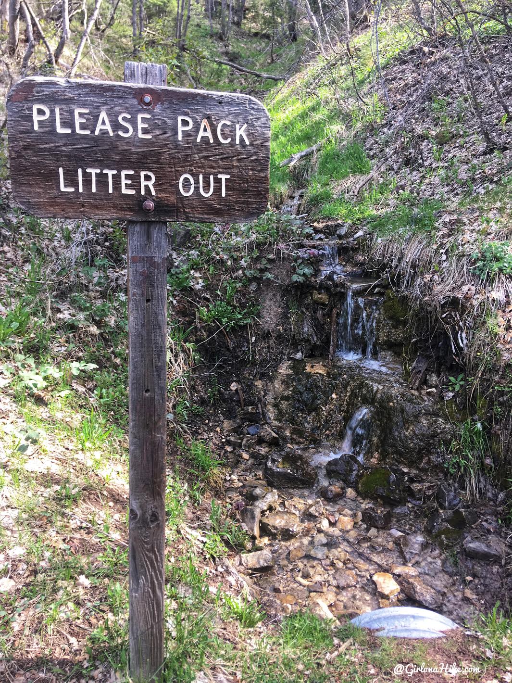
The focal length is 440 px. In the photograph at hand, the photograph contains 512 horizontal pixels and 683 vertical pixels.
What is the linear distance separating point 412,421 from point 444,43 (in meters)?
7.47

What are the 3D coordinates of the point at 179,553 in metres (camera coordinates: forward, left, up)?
(2.91, 0.51, -1.40)

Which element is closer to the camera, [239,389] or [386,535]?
[386,535]

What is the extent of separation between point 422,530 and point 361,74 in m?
9.46

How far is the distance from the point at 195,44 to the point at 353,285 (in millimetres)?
7671

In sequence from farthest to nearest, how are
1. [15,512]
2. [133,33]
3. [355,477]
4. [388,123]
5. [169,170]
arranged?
[133,33]
[388,123]
[355,477]
[15,512]
[169,170]

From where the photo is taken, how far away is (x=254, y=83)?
13.8m

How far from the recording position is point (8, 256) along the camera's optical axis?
5117 millimetres

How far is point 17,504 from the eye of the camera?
272cm

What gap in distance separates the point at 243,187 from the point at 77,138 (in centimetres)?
65

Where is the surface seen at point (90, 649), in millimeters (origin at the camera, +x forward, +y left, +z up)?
(2186, 823, -1532)

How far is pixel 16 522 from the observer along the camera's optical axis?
2.63 m

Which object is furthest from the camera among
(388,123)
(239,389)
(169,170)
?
(388,123)

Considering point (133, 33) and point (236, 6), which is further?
point (236, 6)

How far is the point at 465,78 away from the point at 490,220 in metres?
3.70

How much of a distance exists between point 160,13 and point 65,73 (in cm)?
1118

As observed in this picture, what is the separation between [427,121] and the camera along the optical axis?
725 cm

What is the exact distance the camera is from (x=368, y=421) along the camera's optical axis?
178 inches

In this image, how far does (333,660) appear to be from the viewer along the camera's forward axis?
248cm

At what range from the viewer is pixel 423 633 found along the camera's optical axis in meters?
2.71

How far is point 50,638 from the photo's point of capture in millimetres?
2195

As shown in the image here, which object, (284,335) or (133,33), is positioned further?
(133,33)

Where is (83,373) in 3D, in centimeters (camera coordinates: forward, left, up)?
(408, 160, -29)
